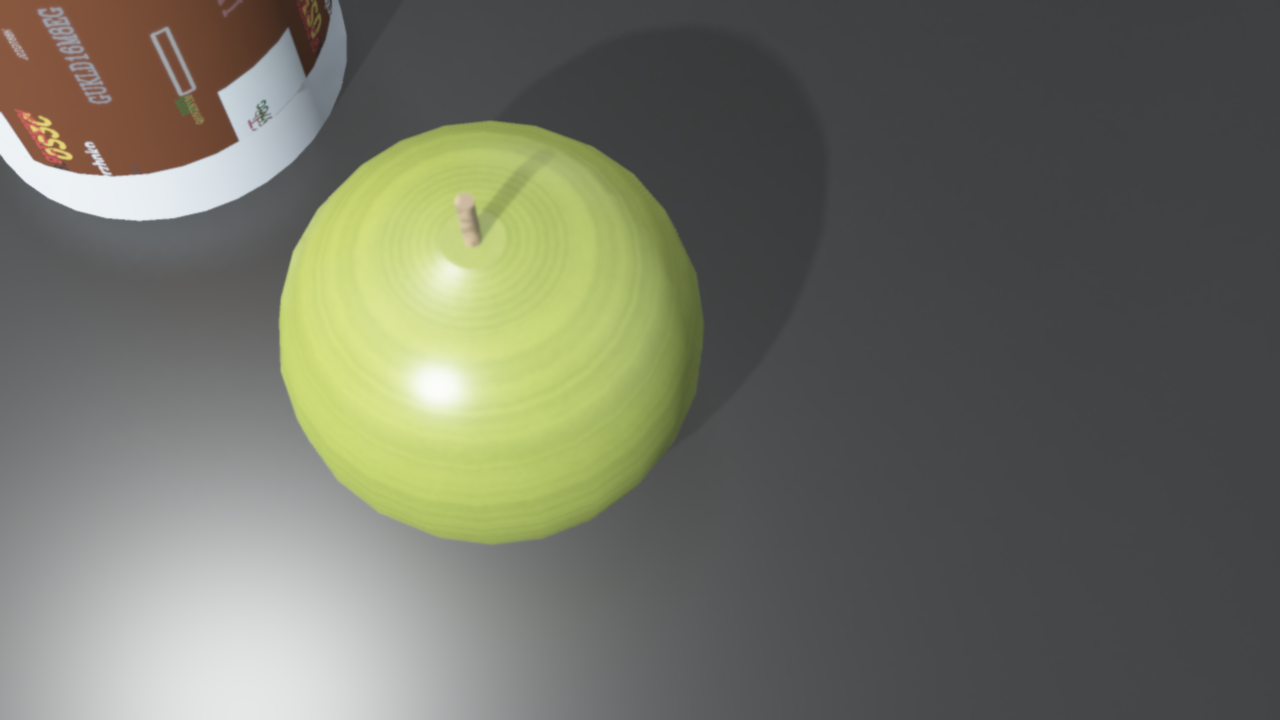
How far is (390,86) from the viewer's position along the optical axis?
11.61 inches

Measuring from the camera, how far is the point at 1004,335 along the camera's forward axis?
0.273 metres

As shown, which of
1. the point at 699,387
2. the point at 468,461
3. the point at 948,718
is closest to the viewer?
the point at 468,461

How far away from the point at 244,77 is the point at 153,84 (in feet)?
0.054

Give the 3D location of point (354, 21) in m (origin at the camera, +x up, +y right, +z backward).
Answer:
(0.063, -0.053, -0.301)

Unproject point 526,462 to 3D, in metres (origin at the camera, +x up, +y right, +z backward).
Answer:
(-0.014, -0.015, -0.217)

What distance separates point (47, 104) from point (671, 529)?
0.390 ft

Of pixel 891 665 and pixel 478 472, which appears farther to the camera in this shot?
pixel 891 665

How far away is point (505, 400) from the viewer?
0.697ft

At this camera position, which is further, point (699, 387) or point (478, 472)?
point (699, 387)

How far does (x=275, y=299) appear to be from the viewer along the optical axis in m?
0.277

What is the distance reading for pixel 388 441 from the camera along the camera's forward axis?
8.55 inches

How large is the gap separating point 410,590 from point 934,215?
111 mm

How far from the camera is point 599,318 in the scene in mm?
216

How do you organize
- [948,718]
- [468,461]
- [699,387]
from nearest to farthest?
[468,461] < [948,718] < [699,387]

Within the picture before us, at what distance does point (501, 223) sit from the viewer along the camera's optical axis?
0.216 metres

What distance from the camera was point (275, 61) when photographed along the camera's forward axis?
26.6 cm

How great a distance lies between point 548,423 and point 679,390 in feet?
0.078

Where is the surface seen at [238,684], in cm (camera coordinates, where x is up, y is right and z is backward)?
(-5.0, -6.2, -24.9)

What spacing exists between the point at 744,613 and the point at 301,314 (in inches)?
3.31

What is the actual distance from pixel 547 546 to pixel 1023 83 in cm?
12.2

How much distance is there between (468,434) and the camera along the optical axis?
214 millimetres
